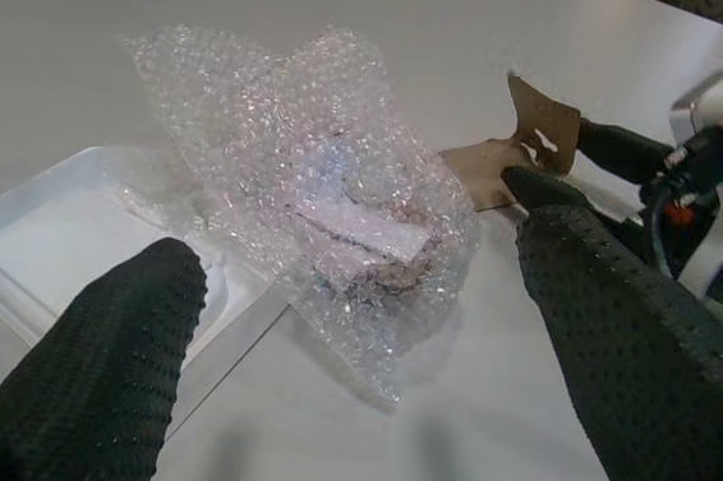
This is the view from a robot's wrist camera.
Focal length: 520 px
<question>Tell me how long the bubble wrap is, end to end. Use centimetres. Format: JSON</question>
<answer>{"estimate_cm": 18.6}</answer>
<question>Depth estimate for the bubble wrap, please. Use centimetres. Format: JSON</question>
<answer>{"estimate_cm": 25.9}</answer>
<question>distance camera the brown cardboard at pixel (478,162)
Use centimetres. Format: JSON</question>
<answer>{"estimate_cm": 34.1}</answer>
